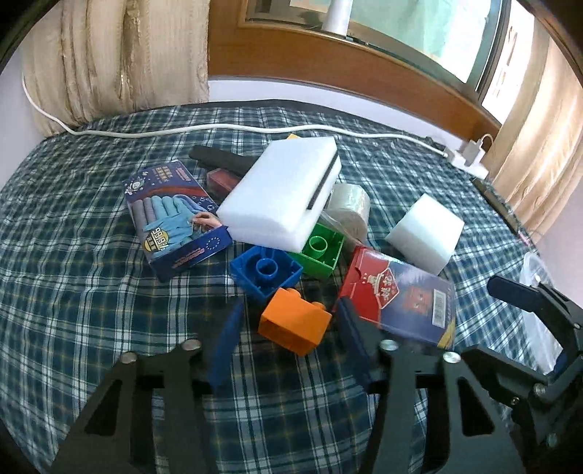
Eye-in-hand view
What's the depth of the point at <176, 358> in this frame?
7cm
4cm: is the point at <321, 435> farther than that from the camera?
Yes
Camera distance of the point at <229, 113>?
32cm
